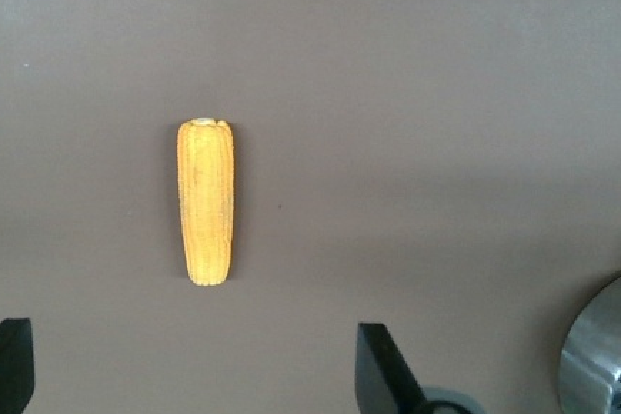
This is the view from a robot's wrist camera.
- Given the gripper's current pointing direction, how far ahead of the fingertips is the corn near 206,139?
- 0.330 meters
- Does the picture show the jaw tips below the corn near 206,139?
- yes
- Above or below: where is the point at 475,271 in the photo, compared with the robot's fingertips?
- above
